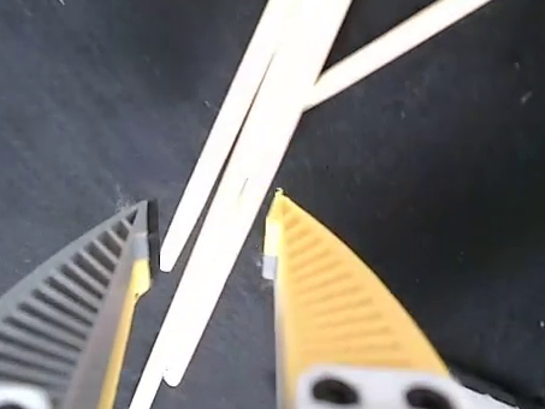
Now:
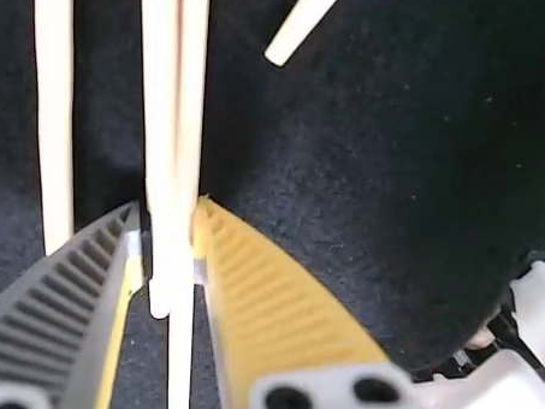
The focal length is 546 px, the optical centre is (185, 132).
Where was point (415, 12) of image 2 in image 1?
[375, 124]
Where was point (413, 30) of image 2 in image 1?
[370, 136]
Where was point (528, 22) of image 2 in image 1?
[448, 164]
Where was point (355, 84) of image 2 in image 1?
[320, 157]
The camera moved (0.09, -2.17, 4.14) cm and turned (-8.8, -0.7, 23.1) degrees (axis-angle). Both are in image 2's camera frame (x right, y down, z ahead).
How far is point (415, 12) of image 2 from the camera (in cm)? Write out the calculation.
Same point in image 1: (375, 124)
Lens distortion: small
With the camera's turn undone = (375, 124) rotated by (8.8, 0.7, -23.1) degrees = (351, -37)
Disparity in x = 351 - 415 = -64 px
Pixels from centre = 351 - 185 = 166 px
Depth = (focal length · move right - pixels from centre · move ahead) / disparity = (546 · 0.09 - 166 · 4.14) / (-64) = (49.14 - 687.24) / (-64) = -638.1 / (-64) = 10.0 cm
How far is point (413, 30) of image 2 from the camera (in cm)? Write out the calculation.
Same point in image 1: (370, 136)
Lens distortion: small
With the camera's turn undone = (370, 136) rotated by (8.8, 0.7, -23.1) degrees = (351, -23)
Disparity in x = 351 - 413 = -62 px
Pixels from centre = 351 - 185 = 166 px
Depth = (focal length · move right - pixels from centre · move ahead) / disparity = (546 · 0.09 - 166 · 4.14) / (-62) = (49.14 - 687.24) / (-62) = -638.1 / (-62) = 10.3 cm
